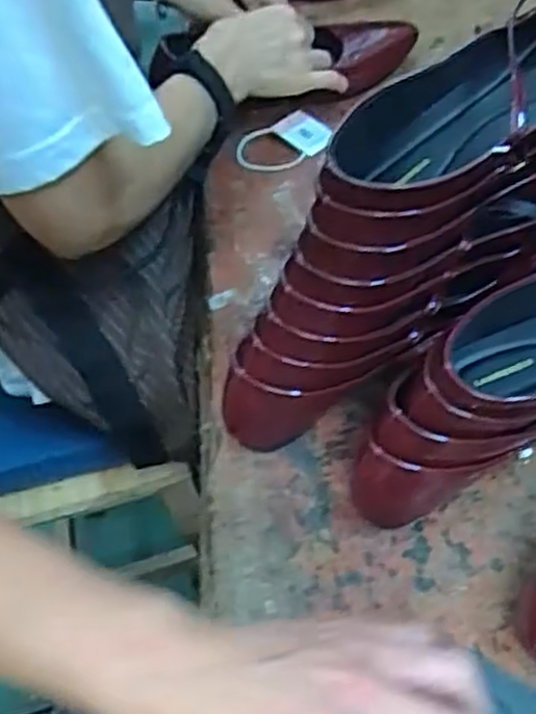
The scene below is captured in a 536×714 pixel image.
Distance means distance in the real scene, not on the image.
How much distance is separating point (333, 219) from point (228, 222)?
10.74 inches

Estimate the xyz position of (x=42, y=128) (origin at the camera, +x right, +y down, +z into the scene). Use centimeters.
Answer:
(-12.0, -12.5, 46.4)

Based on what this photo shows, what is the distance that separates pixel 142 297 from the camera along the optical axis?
65.5 cm

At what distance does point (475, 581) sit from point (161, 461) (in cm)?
36.4

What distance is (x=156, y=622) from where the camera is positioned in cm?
31.9

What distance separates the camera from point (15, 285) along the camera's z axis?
25.30 inches

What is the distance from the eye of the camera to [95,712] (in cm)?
30.8

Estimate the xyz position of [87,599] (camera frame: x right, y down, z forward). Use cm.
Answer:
(-7.2, 10.2, 32.8)

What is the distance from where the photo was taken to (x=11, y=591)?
0.326 metres

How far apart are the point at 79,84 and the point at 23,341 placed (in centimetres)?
27.4

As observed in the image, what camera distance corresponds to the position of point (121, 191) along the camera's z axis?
524mm

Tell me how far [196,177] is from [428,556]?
0.395m

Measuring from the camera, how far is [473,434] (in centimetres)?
42.6

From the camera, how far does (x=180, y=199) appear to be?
2.373ft

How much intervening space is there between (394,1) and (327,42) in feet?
0.522

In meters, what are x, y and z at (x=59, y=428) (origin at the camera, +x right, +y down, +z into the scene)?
(-0.190, 0.072, 0.769)

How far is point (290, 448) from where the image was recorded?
532 mm

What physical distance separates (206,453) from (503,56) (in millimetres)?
323
